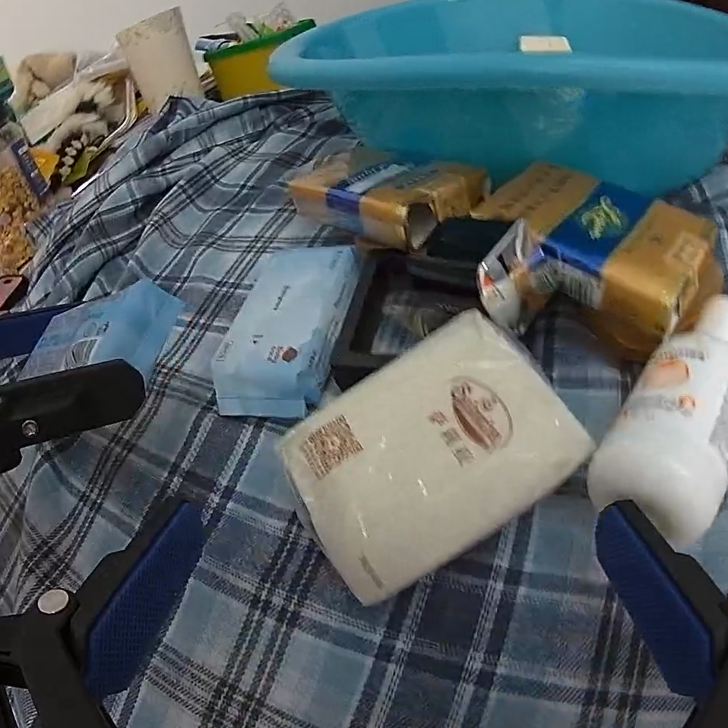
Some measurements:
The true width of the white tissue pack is 7.4 cm.
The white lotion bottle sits 10.2 cm from the camera.
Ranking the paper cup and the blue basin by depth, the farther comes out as the paper cup.
